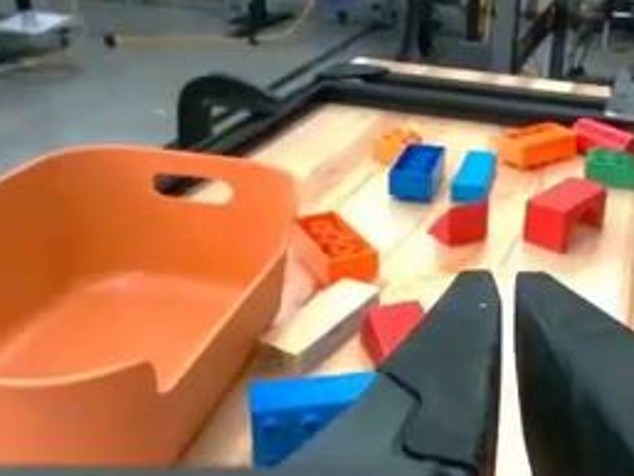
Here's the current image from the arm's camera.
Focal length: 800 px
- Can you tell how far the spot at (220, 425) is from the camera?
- Roughly 13 inches
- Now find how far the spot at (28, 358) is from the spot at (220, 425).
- Roughly 4 inches
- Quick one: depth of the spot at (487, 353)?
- Roughly 3 inches
